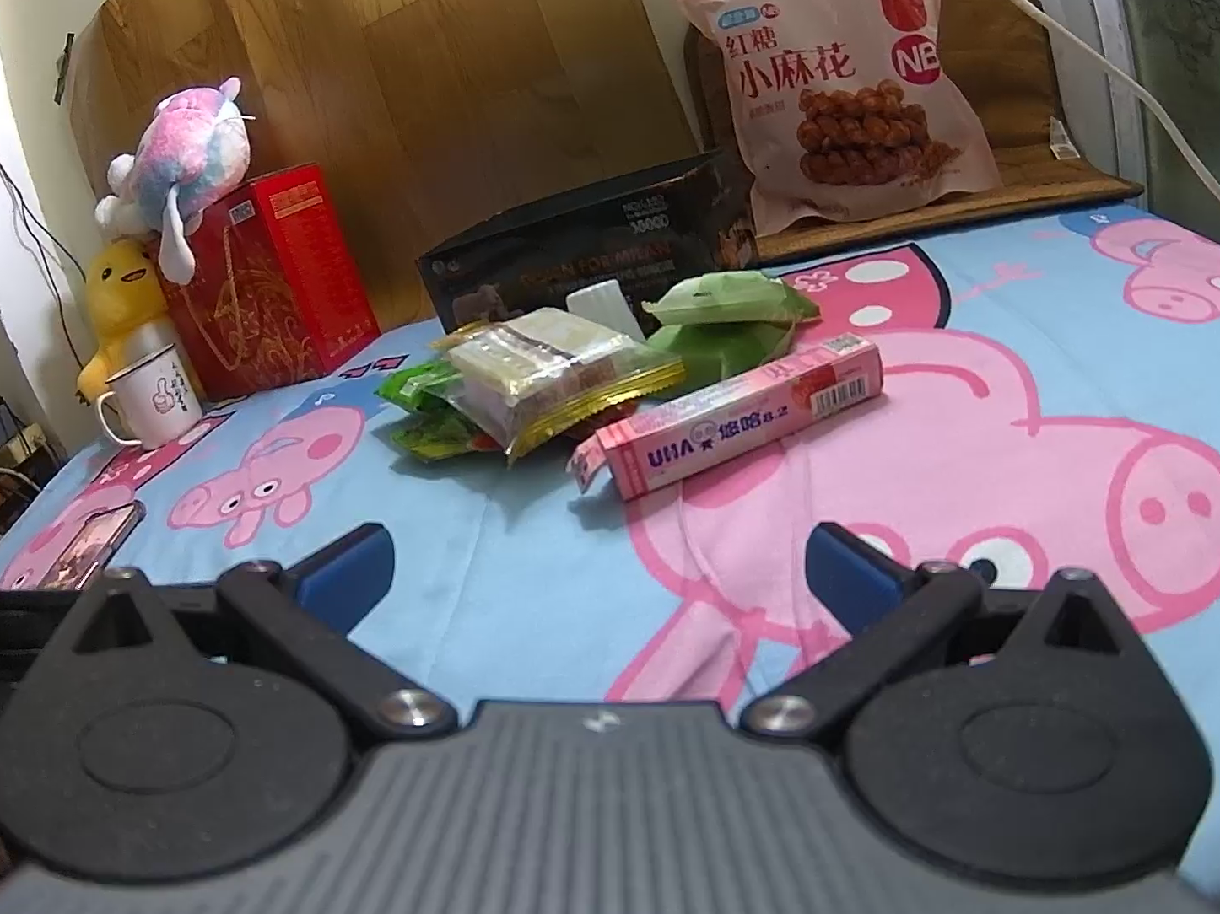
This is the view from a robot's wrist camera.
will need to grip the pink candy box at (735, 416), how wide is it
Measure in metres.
approximately 0.028 m
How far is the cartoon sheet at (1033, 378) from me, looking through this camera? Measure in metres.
approximately 0.210 m
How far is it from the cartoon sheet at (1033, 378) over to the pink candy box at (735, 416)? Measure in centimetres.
approximately 12.8 cm
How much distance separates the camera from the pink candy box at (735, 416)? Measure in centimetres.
approximately 22.8 cm
